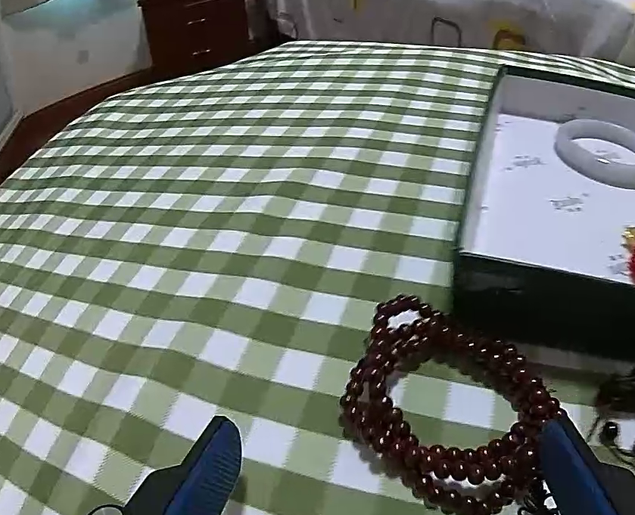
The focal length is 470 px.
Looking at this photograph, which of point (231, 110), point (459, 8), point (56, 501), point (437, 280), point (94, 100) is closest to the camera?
point (56, 501)

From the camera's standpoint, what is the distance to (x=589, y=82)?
25.3 cm

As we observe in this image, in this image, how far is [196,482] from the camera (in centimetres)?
8.7

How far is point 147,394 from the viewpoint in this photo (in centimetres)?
15.2

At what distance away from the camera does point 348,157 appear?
257 millimetres

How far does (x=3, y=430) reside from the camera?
14.5 cm

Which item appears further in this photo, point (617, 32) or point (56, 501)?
point (617, 32)

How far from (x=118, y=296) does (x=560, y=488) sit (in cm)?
18.2

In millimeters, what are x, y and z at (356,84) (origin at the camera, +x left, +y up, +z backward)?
(-27, 138, -353)

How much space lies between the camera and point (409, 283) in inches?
6.94

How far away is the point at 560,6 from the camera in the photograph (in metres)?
0.505

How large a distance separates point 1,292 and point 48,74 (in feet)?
7.626

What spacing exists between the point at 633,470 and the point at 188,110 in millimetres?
371

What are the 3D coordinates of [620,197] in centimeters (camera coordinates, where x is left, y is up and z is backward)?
(-15.5, 3.6, -20.5)

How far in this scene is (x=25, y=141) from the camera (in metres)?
1.835

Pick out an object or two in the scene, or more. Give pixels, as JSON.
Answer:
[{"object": "dark red bead string", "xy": [437, 414]}]

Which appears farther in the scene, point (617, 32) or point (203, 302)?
point (617, 32)

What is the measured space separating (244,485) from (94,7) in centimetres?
240.6
